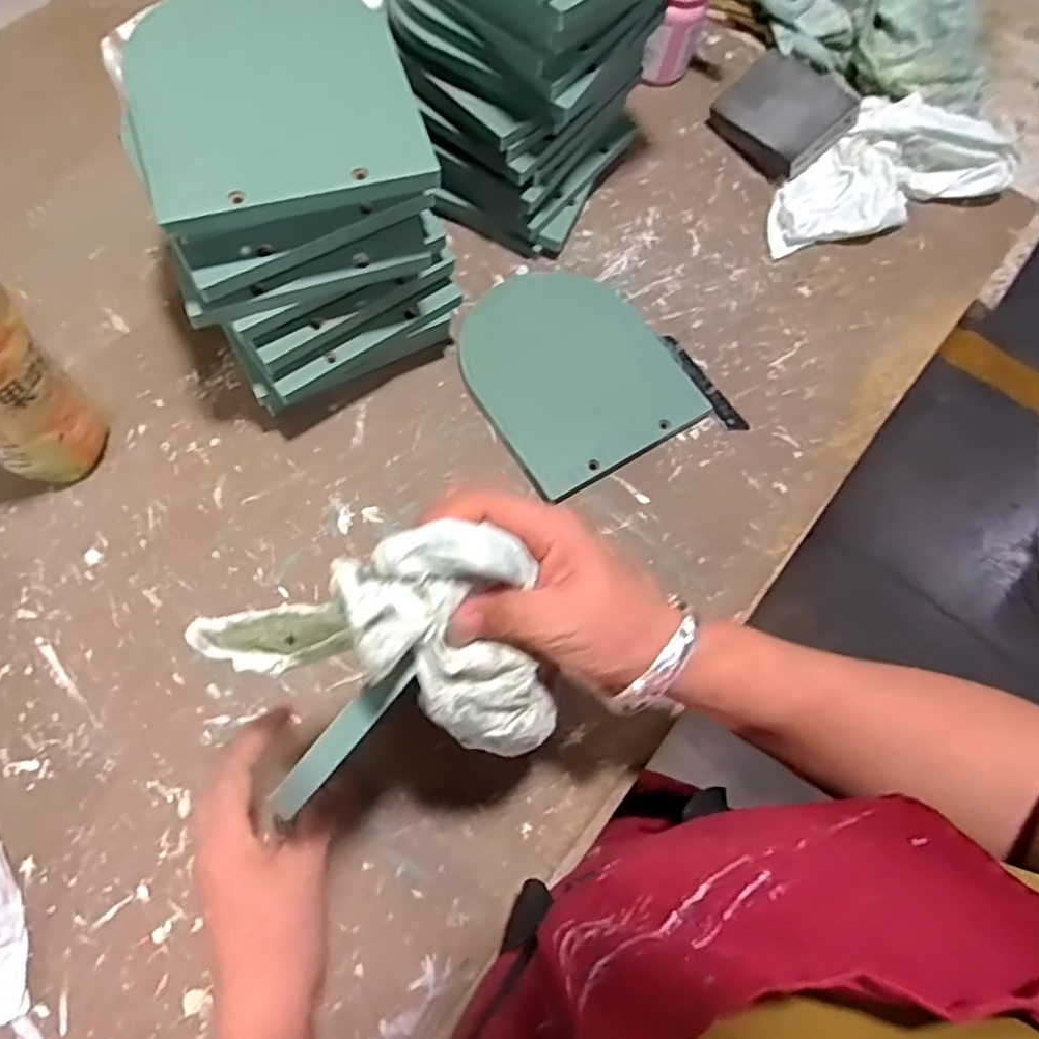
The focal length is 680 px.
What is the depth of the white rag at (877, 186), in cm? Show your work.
Edges: (767, 224), (1012, 142)
Real size ≈ 21.7 cm
Apparent size = √((1012 - 767)² + (224 - 142)²) = 258 px
Depth = focal length × real size / apparent size = 680 × 21.7 / 258 = 57.2 cm
